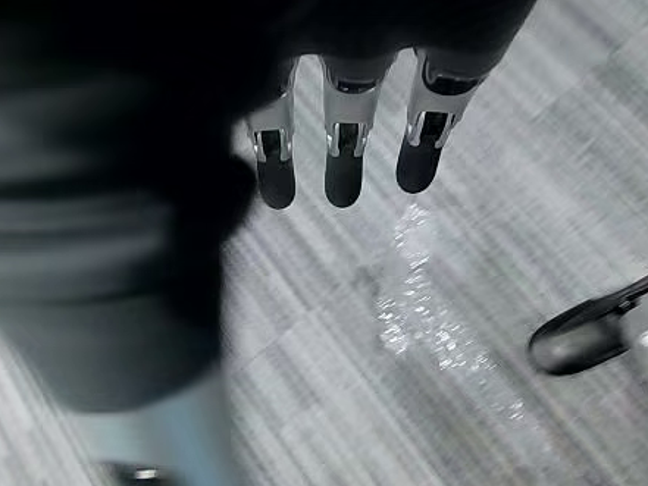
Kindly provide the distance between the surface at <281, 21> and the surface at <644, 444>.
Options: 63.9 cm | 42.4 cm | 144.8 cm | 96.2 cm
63.9 cm
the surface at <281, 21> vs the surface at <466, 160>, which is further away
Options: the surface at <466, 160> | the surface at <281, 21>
the surface at <466, 160>
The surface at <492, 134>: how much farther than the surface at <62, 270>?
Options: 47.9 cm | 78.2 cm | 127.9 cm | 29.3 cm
47.9 cm
